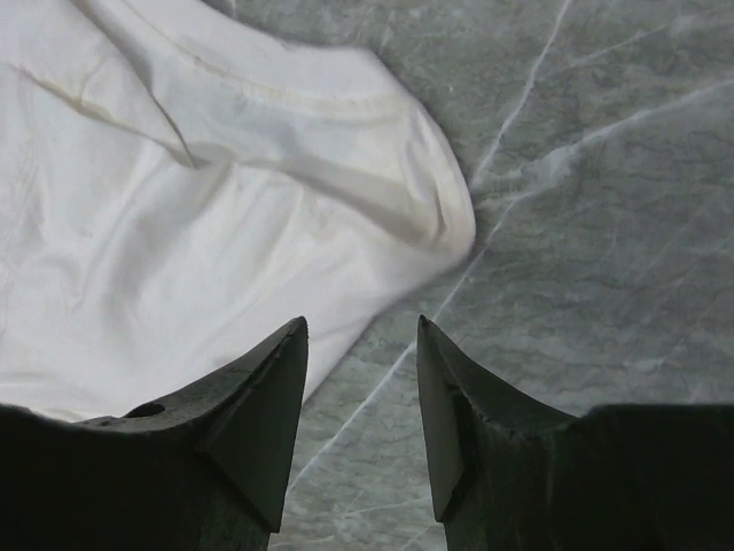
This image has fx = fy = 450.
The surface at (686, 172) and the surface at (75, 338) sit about 12.8 inches from each other.
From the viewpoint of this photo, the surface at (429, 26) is 7.3 inches away.
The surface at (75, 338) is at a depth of 10.4 inches.
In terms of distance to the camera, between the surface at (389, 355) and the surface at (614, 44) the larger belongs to the surface at (389, 355).
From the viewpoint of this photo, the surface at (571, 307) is 8.2 inches away.
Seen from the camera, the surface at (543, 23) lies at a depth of 7.0 inches.
